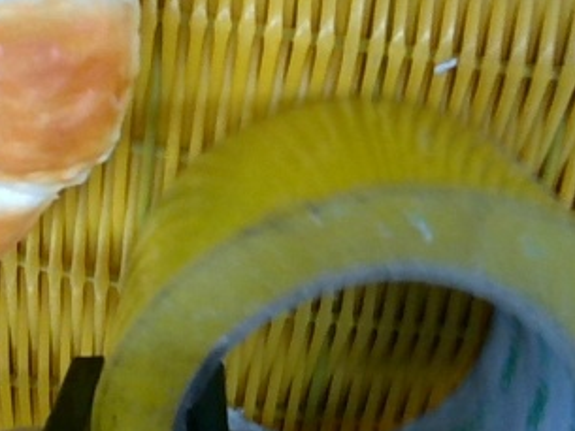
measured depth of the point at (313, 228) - 11.6 centimeters
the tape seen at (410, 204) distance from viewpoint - 11.5 centimeters
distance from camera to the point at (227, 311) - 12.2 centimeters
